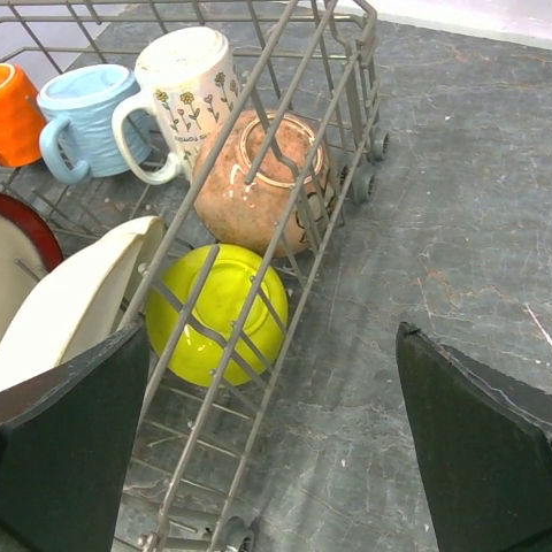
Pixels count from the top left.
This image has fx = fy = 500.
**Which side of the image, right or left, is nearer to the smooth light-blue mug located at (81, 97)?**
left

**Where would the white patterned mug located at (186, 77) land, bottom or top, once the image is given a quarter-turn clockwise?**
top

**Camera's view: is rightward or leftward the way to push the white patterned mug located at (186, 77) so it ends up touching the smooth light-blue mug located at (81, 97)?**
leftward

